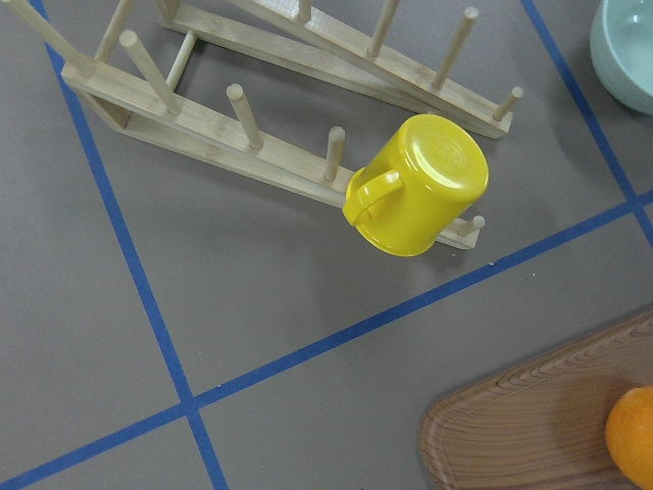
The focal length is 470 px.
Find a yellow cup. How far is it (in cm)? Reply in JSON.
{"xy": [418, 184], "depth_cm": 27.8}
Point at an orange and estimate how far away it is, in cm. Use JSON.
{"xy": [633, 435], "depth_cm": 31.8}
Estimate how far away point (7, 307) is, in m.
0.371
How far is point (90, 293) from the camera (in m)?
0.374
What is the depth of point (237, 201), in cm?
38.9
